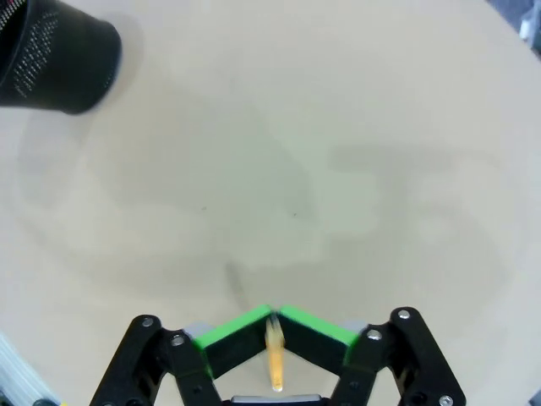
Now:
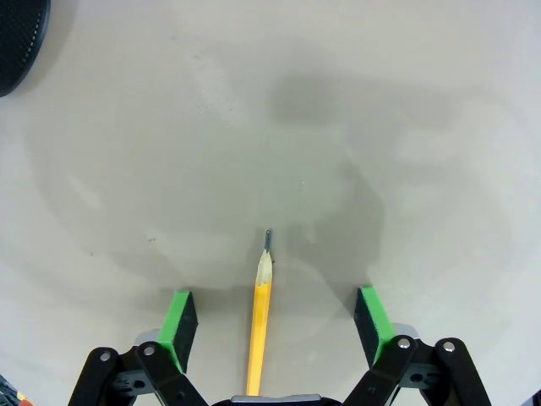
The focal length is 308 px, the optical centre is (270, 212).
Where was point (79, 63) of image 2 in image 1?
[148, 87]
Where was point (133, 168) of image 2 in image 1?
[191, 155]
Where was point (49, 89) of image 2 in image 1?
[125, 105]
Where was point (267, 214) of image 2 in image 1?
[287, 178]
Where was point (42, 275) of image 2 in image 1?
[107, 255]
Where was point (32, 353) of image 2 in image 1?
[83, 344]
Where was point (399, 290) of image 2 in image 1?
[397, 234]
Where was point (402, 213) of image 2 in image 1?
[385, 168]
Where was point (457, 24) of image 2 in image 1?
[400, 32]
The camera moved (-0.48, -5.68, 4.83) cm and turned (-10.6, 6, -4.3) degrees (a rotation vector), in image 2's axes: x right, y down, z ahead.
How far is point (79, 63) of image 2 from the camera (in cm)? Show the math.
Same point in image 1: (148, 87)
Lens distortion: too large to triangulate
Depth by eye ≈ 11.3 cm
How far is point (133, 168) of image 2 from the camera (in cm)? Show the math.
Same point in image 1: (191, 155)
Lens distortion: too large to triangulate
Depth by eye ≈ 13.1 cm
